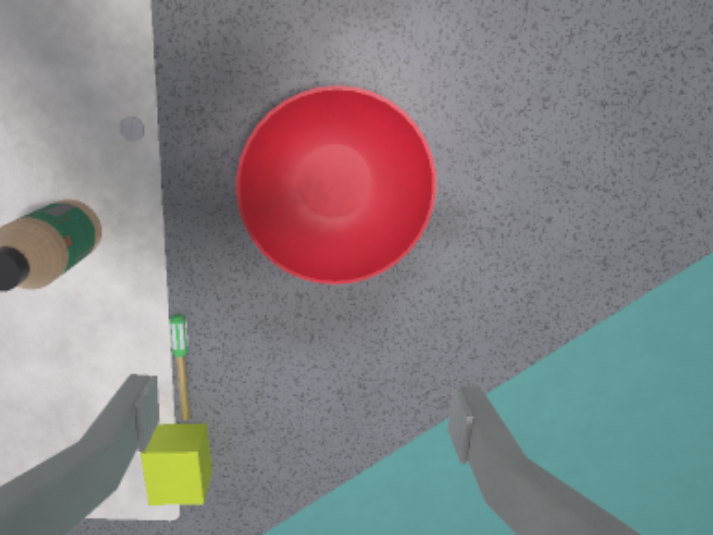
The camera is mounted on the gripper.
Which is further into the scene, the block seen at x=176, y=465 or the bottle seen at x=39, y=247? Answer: The block
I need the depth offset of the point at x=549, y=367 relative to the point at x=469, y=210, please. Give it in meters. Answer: Around 1.051 m
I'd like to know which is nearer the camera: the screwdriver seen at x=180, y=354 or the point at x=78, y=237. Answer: The point at x=78, y=237
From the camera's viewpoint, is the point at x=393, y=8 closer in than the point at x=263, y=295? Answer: Yes
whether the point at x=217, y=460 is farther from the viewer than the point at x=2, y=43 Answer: Yes
